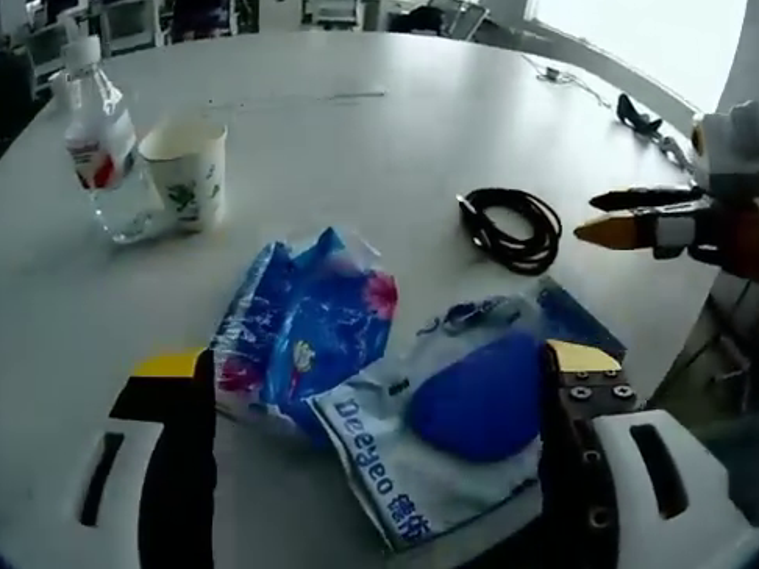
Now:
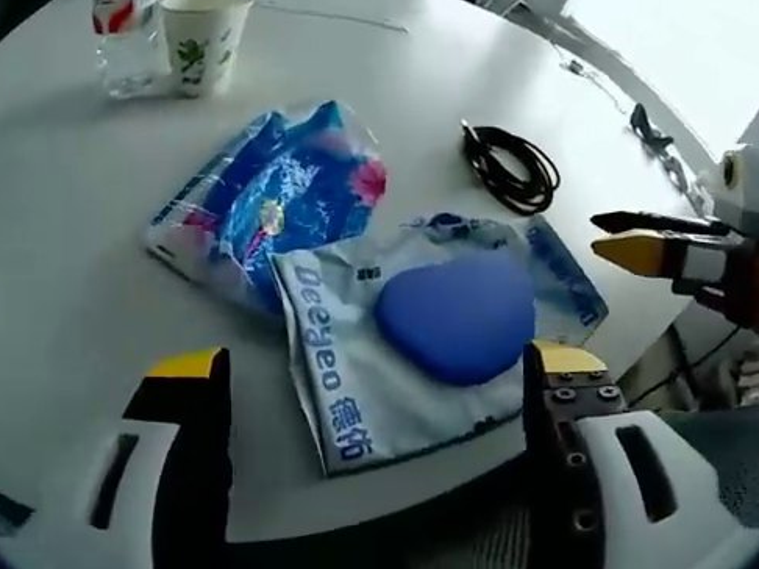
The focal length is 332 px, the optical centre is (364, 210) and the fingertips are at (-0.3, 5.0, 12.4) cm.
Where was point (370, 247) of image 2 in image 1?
[395, 363]
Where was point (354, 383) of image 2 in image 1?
[404, 482]
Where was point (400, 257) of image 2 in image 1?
[424, 362]
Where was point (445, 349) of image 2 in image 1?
[478, 434]
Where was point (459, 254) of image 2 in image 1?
[478, 342]
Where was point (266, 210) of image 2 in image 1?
[296, 352]
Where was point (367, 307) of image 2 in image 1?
[402, 416]
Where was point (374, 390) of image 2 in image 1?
[422, 483]
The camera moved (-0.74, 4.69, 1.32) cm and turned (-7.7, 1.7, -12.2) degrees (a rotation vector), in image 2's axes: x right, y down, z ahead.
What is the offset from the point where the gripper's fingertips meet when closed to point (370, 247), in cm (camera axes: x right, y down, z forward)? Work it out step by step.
In image 1: (395, 363)
Lens distortion: too large to triangulate
Depth by eye ≈ 17.9 cm
Right of the camera = (x - centre x) · depth / focal length = (370 - 364) · 17.9 / 332 = 0.3 cm
Down from the camera = (y - centre y) · depth / focal length = (247 - 210) · 17.9 / 332 = 2.0 cm
From the fingertips = (right, down, depth) - fingertips = (0.3, 2.0, 17.9) - (-0.3, 5.0, 12.4) = (0.6, -3.0, 5.5) cm
Is that point where the fingertips would close? no
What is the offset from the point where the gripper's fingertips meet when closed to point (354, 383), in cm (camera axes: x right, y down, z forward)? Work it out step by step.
In image 1: (404, 482)
Lens distortion: too large to triangulate
Depth by eye ≈ 13.3 cm
Right of the camera ≈ -0.4 cm
Down from the camera ≈ 7.7 cm
From the fingertips = (right, down, depth) - fingertips = (-0.4, 7.7, 13.3) - (-0.3, 5.0, 12.4) = (-0.1, 2.7, 0.9) cm
Is that point where the fingertips would close? no
